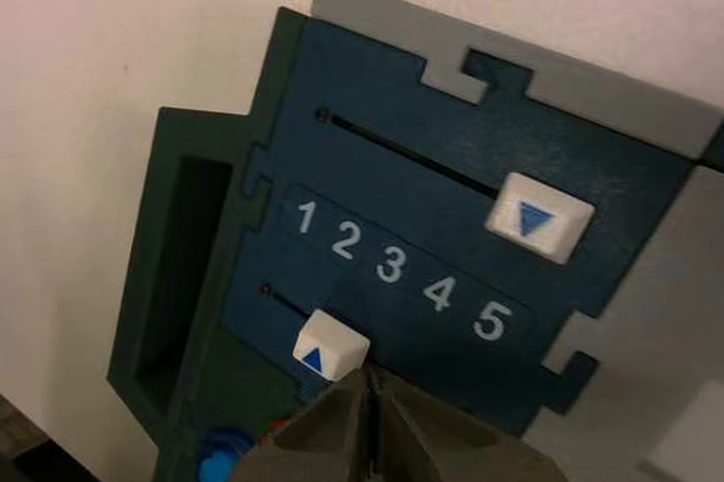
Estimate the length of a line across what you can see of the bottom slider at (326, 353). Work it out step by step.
Physical size ~ 1.5 cm
Endpoints: (315, 371), (345, 326)
Size in the image = sqrt((345 - 315)**2 + (371 - 326)**2) = 54 px
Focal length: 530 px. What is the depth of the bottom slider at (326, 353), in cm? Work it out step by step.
Distance = focal length * physical size / size in the image = 530 * 1.5 / 54 = 14.7 cm
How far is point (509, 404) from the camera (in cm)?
13.2
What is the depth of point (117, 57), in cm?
29.8
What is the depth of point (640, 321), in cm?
11.4
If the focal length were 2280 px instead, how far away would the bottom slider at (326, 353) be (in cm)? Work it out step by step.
Distance = focal length * physical size / size in the image = 2280 * 1.5 / 54 = 63.3 cm
